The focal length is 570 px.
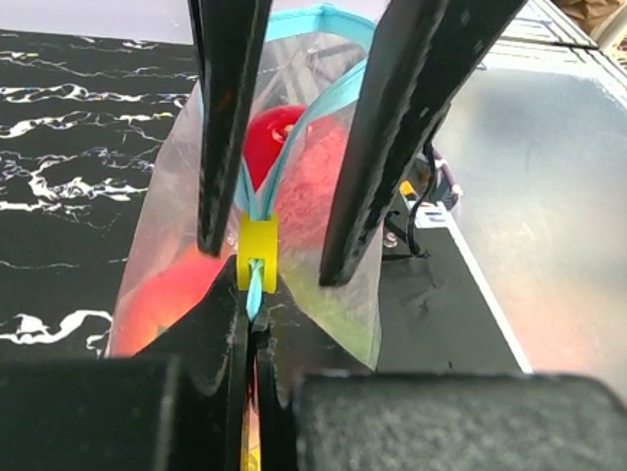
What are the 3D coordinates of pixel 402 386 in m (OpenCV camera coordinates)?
(0.005, 0.009, 0.035)

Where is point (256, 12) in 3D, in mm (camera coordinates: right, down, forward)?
(-9, -36, 90)

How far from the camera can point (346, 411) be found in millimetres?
34

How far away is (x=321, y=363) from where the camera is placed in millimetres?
83

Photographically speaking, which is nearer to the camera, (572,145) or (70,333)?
(70,333)

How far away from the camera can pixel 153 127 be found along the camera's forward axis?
0.541 m

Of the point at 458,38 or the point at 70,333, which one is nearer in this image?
the point at 458,38

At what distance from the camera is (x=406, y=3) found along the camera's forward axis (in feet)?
0.318

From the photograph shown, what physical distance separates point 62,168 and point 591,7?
1.239 m

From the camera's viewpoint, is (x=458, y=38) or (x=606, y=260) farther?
(x=606, y=260)

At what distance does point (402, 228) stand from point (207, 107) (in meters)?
0.433

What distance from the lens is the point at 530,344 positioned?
0.475 m

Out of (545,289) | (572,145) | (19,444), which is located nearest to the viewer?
(19,444)

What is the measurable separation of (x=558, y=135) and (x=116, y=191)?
54.4cm

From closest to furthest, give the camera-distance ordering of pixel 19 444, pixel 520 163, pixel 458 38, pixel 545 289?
pixel 19 444 → pixel 458 38 → pixel 545 289 → pixel 520 163

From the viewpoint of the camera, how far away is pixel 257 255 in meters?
0.124

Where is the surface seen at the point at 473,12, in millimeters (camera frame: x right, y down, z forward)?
(25, -35, 88)

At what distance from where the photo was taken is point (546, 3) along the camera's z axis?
1060 millimetres

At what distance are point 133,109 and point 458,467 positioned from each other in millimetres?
573

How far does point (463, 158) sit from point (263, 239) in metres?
0.547

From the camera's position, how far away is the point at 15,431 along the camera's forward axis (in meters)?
0.032

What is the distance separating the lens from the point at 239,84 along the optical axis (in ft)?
0.315

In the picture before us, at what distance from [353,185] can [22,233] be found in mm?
388
